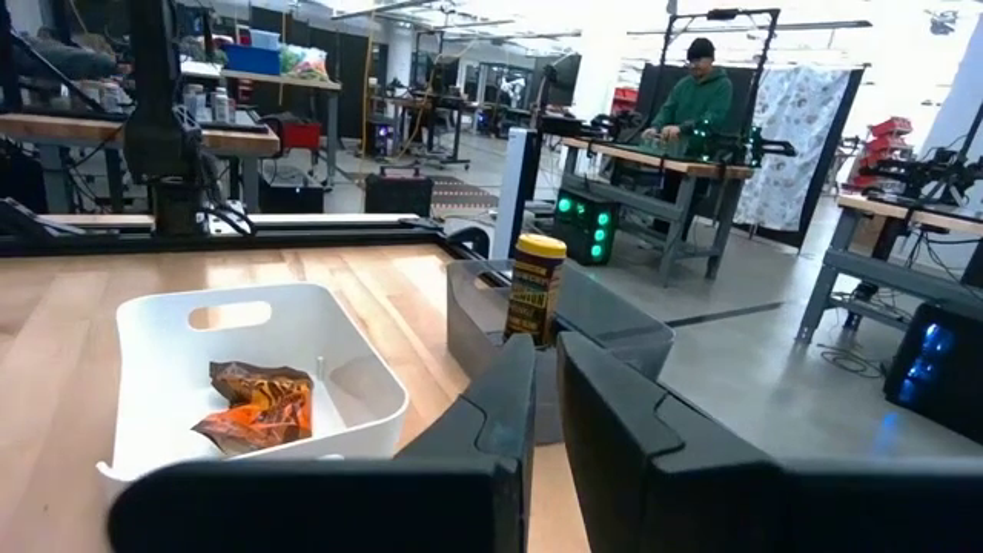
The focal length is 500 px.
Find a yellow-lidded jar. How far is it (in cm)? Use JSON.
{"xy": [541, 251], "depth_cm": 49.9}
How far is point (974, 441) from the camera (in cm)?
220.8
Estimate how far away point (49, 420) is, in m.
0.33
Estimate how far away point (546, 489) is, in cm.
33.5
